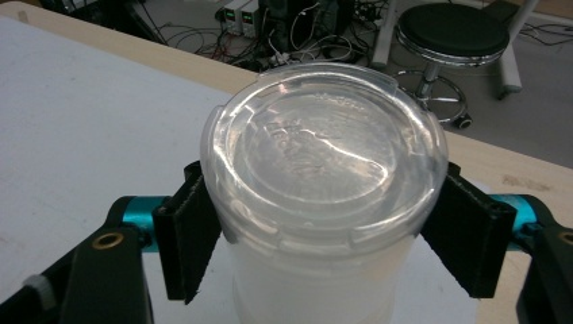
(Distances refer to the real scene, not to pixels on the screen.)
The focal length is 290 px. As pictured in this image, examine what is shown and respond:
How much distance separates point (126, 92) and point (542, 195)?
18.46 inches

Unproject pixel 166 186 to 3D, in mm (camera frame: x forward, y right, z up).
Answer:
(274, -112, -24)

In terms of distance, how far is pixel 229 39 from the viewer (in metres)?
1.702

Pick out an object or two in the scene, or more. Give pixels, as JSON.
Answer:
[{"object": "clear lid", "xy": [325, 150]}]

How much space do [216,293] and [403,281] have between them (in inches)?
5.46

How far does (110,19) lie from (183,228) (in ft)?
4.967

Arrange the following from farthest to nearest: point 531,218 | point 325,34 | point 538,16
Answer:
point 538,16, point 325,34, point 531,218

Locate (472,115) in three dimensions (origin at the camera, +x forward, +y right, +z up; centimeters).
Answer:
(124.8, 79.5, 19.8)

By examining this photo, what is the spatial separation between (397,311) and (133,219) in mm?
200

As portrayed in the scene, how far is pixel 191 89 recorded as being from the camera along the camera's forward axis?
14.38 inches

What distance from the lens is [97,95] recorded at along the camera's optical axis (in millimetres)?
363

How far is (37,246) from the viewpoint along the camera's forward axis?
0.787 feet

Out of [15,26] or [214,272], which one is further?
[15,26]

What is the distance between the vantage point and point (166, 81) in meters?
0.377

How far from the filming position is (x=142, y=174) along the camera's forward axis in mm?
284

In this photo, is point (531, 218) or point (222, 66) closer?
point (531, 218)

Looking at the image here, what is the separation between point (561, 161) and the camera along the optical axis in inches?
43.22

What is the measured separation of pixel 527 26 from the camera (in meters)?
1.711
